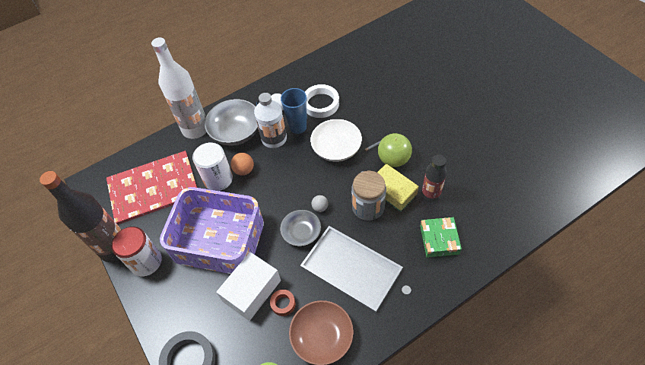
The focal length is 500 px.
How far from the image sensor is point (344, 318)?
40.58 inches

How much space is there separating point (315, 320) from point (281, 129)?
486 mm

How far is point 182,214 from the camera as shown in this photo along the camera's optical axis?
1.172 m

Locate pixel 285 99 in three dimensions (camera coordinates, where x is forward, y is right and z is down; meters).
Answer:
(1.272, -0.094, -0.213)

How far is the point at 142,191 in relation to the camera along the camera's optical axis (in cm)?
124.4

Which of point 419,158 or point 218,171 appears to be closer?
point 218,171

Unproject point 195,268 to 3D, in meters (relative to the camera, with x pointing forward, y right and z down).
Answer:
(1.135, -0.289, 0.195)

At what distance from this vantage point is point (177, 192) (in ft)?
4.058

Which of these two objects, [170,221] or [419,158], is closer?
[170,221]

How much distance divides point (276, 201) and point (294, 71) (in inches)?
17.34

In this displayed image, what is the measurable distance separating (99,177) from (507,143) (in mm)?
1055

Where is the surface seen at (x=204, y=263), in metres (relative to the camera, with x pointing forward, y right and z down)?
(1.102, -0.262, 0.179)

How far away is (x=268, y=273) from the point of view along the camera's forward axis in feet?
3.455

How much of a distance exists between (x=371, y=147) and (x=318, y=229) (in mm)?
275

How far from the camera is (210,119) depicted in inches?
52.36

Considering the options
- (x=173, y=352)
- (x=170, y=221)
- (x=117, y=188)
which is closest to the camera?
(x=173, y=352)

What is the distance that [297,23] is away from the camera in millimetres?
2760

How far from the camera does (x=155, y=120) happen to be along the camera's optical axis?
2437mm

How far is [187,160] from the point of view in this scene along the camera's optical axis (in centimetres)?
128.9

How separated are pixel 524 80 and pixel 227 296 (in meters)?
0.984

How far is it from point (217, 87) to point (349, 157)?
4.870 feet

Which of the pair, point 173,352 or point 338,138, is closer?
point 173,352

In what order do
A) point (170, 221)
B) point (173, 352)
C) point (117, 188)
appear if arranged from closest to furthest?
point (173, 352)
point (170, 221)
point (117, 188)
